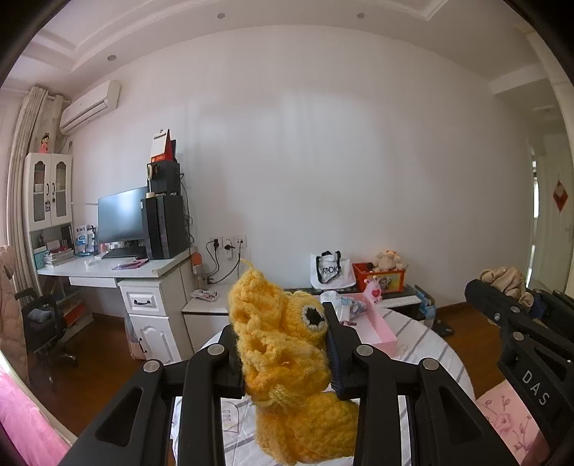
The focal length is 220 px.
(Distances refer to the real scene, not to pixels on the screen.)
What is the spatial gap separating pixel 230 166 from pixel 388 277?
5.532ft

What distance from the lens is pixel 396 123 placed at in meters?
1.718

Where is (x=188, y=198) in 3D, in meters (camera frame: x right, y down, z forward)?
(-0.929, -0.491, 2.028)

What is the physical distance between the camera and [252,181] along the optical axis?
1.948 metres

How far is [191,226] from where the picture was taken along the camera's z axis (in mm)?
2068

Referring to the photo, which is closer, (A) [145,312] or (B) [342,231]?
(A) [145,312]

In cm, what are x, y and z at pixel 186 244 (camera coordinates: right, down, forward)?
(-84.2, -3.8, 182.1)

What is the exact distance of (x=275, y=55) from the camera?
1.689 meters

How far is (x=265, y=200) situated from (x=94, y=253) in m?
2.277

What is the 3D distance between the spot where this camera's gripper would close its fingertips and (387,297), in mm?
1799

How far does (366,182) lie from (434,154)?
82.7cm

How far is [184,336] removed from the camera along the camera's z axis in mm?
1604

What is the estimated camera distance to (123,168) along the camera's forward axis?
6.619 feet

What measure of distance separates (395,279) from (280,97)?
194.0 cm

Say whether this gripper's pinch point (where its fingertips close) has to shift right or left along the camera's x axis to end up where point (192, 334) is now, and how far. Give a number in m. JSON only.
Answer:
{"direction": "left", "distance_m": 0.752}

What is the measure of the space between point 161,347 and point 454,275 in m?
2.834

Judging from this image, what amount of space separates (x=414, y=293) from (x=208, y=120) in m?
2.500

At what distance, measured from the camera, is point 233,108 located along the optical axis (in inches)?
72.58

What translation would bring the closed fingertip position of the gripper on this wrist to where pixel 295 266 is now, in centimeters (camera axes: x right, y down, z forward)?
(9.4, 12.4, 190.1)

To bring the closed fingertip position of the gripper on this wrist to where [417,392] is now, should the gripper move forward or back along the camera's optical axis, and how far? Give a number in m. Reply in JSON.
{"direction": "back", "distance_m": 0.067}

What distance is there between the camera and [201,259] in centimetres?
209.5

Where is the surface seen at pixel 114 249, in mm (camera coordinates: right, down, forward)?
(-1945, 2, 2060)

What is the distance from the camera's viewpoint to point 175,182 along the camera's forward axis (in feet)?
5.789
